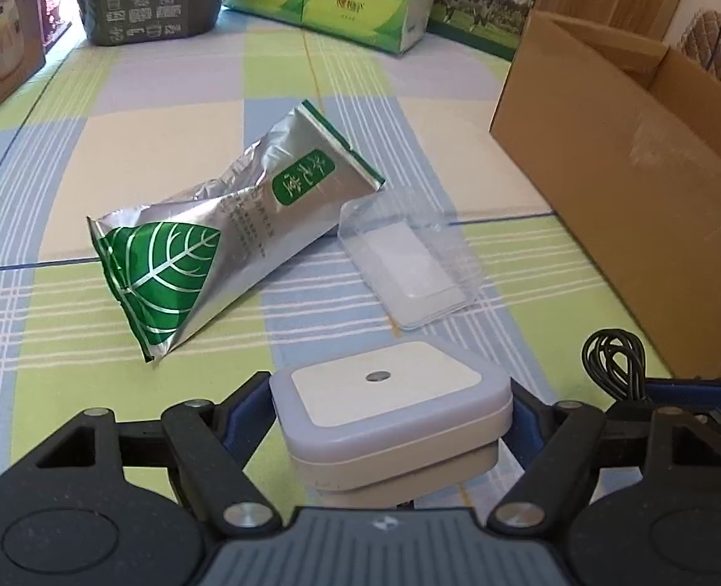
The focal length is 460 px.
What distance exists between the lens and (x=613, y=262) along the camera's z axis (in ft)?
0.967

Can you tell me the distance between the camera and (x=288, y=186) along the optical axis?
0.842ft

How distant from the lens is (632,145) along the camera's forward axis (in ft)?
0.829

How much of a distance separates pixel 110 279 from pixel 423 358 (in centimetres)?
16.7

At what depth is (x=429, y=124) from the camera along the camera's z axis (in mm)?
398

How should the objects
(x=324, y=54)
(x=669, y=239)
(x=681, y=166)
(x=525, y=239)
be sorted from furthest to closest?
(x=324, y=54), (x=525, y=239), (x=669, y=239), (x=681, y=166)

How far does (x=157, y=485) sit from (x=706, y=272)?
31.1cm

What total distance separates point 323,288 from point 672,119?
235 mm

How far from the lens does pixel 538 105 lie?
33.2 cm

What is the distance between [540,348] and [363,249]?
12.5cm

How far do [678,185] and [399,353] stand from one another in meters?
0.217

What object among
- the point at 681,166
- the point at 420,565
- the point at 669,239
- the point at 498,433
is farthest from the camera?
the point at 669,239

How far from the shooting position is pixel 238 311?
0.250 meters

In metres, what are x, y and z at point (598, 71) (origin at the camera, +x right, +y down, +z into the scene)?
(0.162, -0.151, 0.262)

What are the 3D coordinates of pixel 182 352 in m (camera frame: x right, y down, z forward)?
(-0.093, 0.031, 0.228)

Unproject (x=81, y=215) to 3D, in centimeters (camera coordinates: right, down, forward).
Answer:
(-19.0, -5.0, 27.2)

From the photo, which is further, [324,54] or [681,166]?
[324,54]

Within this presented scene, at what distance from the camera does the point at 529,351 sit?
260mm

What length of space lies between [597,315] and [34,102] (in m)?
0.525

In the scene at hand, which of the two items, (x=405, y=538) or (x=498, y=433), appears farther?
(x=498, y=433)

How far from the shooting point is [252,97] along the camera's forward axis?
1.264ft

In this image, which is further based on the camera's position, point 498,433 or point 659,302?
point 659,302

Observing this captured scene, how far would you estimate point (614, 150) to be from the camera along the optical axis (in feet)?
0.882
